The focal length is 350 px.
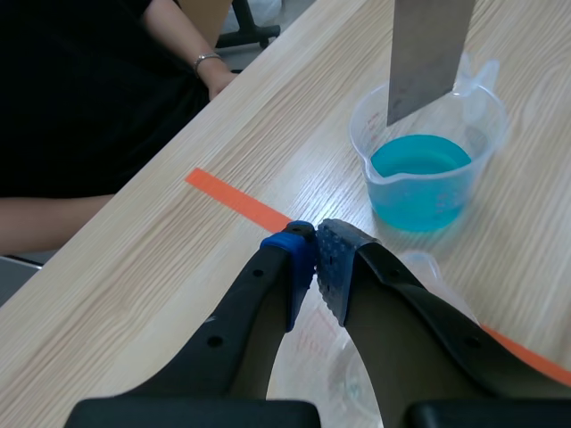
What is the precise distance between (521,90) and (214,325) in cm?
37.7

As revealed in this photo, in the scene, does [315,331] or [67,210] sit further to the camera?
[67,210]

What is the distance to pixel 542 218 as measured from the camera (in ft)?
0.853

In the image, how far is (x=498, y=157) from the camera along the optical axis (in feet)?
0.973

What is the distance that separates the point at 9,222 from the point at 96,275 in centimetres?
23.3

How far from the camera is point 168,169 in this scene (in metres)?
0.389

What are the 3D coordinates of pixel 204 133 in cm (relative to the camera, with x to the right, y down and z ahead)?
(-9.7, -10.3, 40.8)

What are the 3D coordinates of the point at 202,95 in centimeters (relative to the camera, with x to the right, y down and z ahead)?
(-16.2, -23.7, 65.8)

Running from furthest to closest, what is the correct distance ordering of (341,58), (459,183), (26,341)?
(341,58) → (26,341) → (459,183)

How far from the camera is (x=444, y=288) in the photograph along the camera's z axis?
0.821 feet

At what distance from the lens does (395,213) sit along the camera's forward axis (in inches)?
10.14

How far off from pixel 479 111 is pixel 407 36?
71mm

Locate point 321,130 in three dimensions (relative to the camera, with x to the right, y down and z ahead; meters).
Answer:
(0.035, -0.094, 0.364)

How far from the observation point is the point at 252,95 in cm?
42.3

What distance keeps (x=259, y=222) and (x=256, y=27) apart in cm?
163.8

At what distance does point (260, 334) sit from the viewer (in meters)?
0.078

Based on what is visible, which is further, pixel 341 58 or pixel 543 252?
pixel 341 58

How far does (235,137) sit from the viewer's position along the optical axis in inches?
15.36

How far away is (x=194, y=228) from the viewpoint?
336mm

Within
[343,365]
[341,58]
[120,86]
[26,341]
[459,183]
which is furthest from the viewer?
[120,86]

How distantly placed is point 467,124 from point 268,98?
0.236m

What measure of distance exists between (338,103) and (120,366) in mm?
324

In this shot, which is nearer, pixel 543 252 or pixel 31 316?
pixel 543 252
